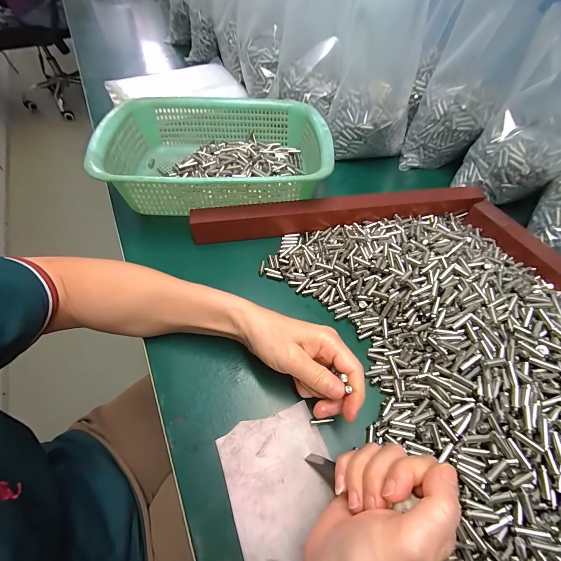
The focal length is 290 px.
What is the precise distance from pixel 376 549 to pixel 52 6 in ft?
8.709

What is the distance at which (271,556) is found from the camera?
7.85 inches

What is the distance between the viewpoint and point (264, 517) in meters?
0.214

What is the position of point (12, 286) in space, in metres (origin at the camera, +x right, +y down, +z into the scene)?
(-0.211, 0.006, 0.240)

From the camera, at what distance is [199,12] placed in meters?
0.682

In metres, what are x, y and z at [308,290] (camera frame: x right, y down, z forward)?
(0.034, 0.013, 0.341)

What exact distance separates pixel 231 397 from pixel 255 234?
0.213 metres

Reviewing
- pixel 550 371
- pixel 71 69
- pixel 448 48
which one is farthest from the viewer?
pixel 71 69

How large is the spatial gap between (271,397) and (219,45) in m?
0.762

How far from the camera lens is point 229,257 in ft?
1.247

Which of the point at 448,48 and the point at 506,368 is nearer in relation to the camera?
the point at 506,368

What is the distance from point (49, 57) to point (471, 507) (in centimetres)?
295.6

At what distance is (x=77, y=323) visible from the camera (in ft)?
0.976

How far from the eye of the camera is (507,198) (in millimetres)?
411

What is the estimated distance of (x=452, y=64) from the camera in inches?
16.36

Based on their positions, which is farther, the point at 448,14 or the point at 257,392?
the point at 448,14

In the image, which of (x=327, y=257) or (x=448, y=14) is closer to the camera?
(x=327, y=257)

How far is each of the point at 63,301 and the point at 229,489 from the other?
0.739 ft

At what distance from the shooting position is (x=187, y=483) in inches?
9.05

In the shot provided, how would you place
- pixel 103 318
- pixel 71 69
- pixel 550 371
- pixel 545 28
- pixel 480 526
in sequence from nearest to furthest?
1. pixel 480 526
2. pixel 550 371
3. pixel 103 318
4. pixel 545 28
5. pixel 71 69

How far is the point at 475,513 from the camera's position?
0.189 metres

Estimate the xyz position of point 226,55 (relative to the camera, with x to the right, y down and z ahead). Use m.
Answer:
(-0.116, -0.497, 0.676)

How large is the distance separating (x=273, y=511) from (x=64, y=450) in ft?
1.011
